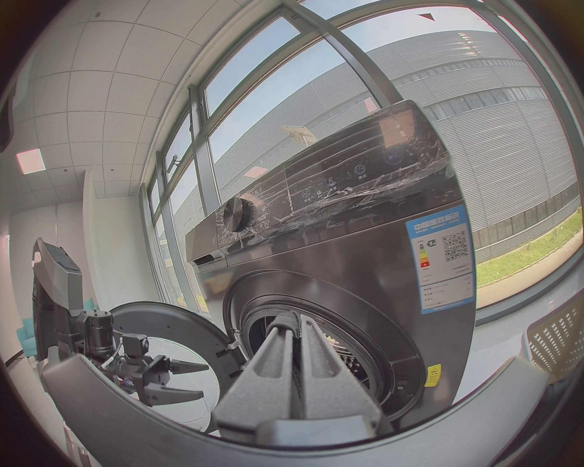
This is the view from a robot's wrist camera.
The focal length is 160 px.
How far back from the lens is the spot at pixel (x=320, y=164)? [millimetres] 178 millimetres
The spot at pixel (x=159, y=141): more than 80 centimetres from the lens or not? yes
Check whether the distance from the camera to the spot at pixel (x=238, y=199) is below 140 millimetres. no
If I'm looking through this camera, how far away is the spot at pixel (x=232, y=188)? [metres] 1.270 metres
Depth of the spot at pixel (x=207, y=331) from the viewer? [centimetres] 32.1 centimetres
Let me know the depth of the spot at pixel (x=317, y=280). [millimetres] 206 millimetres
